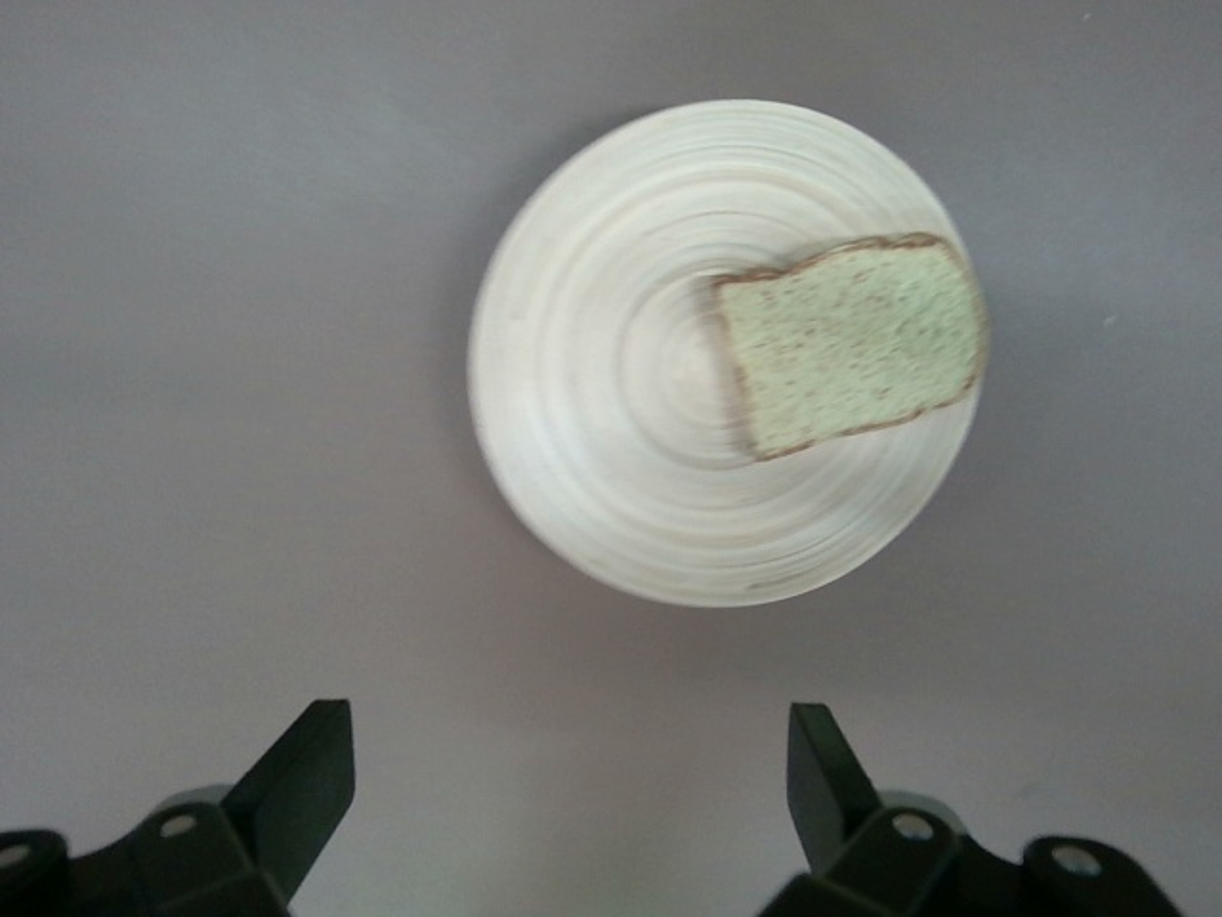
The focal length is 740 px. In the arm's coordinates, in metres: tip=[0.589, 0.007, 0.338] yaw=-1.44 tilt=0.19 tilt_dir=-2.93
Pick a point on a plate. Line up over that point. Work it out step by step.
Plate: pixel (604, 405)
Going straight down, the gripper lands at: (592, 429)
Gap right in the image: about 0.008 m
Gap up in the image: about 0.014 m
Image right, in the arm's axes = (cos(yaw), sin(yaw)) = (cos(-1.44), sin(-1.44)) = (0.130, -0.991)
Image up, in the arm's axes = (-sin(yaw), cos(yaw)) = (0.991, 0.130)
Move = gap right * image right + gap up * image up = 0.008 * (0.130, -0.991) + 0.014 * (0.991, 0.130) = (0.015, -0.006) m
Target = tip + move = (0.589, 0.007) + (0.015, -0.006) = (0.604, 0.001) m
Distance to move = sqrt(0.015^2 + (-0.006)^2) = 0.016 m
Lined up to begin with (within 0.02 m)? 0.016 < 0.02, so yes
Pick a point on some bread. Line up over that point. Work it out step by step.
Bread: pixel (860, 339)
Going straight down, the gripper lands at: (592, 429)
Gap right in the image: about 0.158 m
Gap up in the image: about 0.057 m
Image right, in the arm's axes = (cos(yaw), sin(yaw)) = (cos(-1.44), sin(-1.44)) = (0.130, -0.991)
Image up, in the arm's axes = (-sin(yaw), cos(yaw)) = (0.991, 0.130)
Move = gap right * image right + gap up * image up = 0.158 * (0.130, -0.991) + 0.057 * (0.991, 0.130) = (0.077, -0.149) m
Target = tip + move = (0.589, 0.007) + (0.077, -0.149) = (0.666, -0.142) m
Distance to move = sqrt(0.077^2 + (-0.149)^2) = 0.168 m
Lined up to begin with (within 0.02 m)? 0.168 >= 0.02, so no
